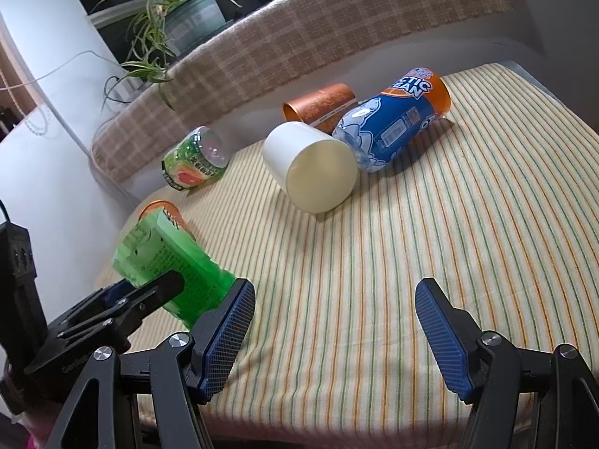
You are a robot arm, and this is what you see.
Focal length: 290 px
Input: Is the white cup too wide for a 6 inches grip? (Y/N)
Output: N
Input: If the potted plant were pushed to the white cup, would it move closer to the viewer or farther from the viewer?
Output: closer
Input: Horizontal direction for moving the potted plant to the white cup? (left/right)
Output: right
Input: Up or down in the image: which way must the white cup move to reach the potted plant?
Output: up
